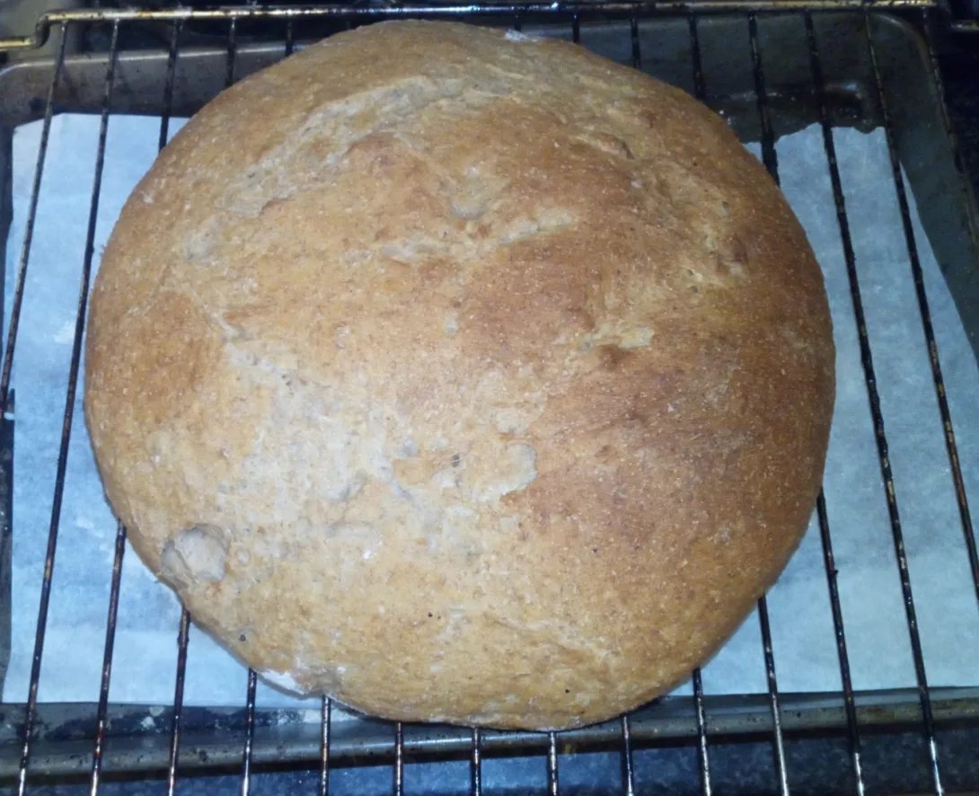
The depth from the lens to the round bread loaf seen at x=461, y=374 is 47.8 cm.
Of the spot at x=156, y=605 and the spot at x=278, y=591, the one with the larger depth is the spot at x=156, y=605.
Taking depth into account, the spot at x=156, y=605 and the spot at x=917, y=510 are 32.2 cm apart.
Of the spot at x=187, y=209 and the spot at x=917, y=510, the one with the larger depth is the spot at x=917, y=510.
